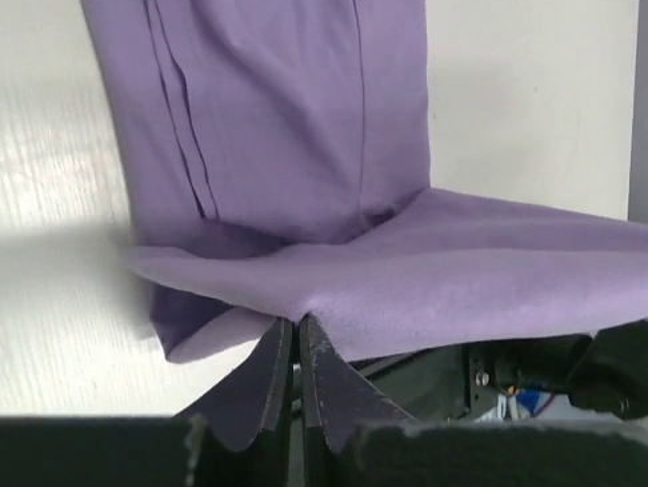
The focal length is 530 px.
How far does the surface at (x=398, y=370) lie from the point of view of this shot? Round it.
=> 45 centimetres
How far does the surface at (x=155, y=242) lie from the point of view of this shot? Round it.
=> 31 centimetres
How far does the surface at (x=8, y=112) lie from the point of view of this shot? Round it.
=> 25 centimetres
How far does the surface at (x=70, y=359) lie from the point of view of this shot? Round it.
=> 28 centimetres
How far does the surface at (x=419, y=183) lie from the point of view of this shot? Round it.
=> 44 centimetres
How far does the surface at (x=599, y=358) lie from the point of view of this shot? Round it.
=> 48 centimetres
